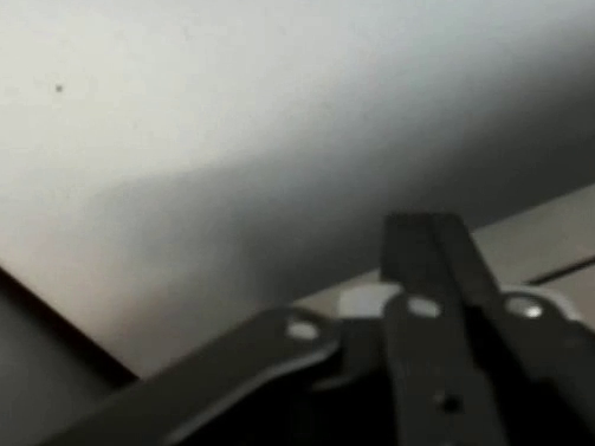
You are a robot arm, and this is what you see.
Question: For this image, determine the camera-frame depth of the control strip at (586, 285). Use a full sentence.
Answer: Along the camera's viewing axis, the control strip at (586, 285) is 0.17 meters out.

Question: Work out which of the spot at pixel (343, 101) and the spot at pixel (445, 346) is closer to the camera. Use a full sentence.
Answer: When the spot at pixel (343, 101) and the spot at pixel (445, 346) are compared by distance to the camera, the closer is the spot at pixel (445, 346).

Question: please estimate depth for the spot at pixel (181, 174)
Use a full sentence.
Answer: The camera is separated from the spot at pixel (181, 174) by 0.18 meters.

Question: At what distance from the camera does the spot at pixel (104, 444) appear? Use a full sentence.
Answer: The spot at pixel (104, 444) has a depth from the camera of 0.10 meters.

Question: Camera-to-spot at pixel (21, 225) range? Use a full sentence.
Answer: Measured from the camera, the spot at pixel (21, 225) is 0.18 meters away.

